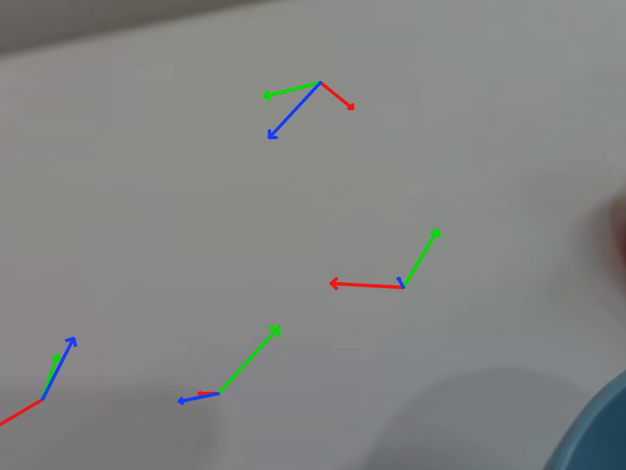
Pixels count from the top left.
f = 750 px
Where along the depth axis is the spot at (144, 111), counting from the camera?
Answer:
Close to 0.320 meters.
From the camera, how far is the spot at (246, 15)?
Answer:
It's 0.376 meters away.
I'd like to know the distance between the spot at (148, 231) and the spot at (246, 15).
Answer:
My estimate is 0.144 meters.
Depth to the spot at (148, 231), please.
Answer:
About 0.285 meters from the camera.
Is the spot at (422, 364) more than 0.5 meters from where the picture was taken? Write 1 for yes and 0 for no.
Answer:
0
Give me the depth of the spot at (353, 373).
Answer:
Looks like 0.272 meters.
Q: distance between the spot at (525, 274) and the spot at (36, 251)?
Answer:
Straight line: 0.198 meters.
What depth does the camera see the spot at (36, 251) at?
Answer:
I'd estimate 0.267 meters.
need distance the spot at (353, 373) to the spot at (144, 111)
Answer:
~0.143 meters
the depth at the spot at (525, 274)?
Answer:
Close to 0.323 meters.
